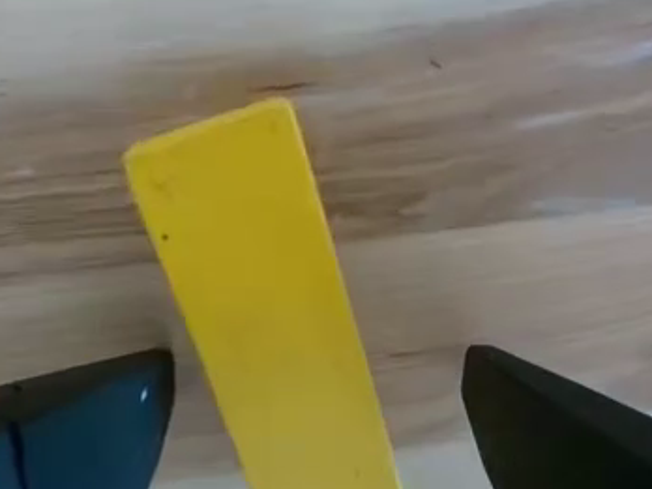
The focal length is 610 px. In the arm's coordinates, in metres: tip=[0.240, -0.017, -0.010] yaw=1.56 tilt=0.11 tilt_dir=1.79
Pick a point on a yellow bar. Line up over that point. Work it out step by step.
Yellow bar: at (265, 319)
Going straight down, the gripper lands at: (307, 376)
Offset right in the image ≈ -0.009 m
Offset up in the image ≈ 0.017 m
Image right, in the arm's axes = (cos(yaw), sin(yaw)) = (cos(1.56), sin(1.56)) = (0.011, 1.000)
Image up, in the arm's axes = (-sin(yaw), cos(yaw)) = (-1.000, 0.011)
Move = offset right × image right + offset up × image up = -0.009 × (0.011, 1.000) + 0.017 × (-1.000, 0.011) = (-0.017, -0.009) m
New position = tip + move = (0.240, -0.017) + (-0.017, -0.009) = (0.223, -0.026) m
Length of the move = √((-0.017)² + (-0.009)²) = 0.019 m
Lined up to begin with (within 0.02 m)? 0.019 < 0.02, so yes
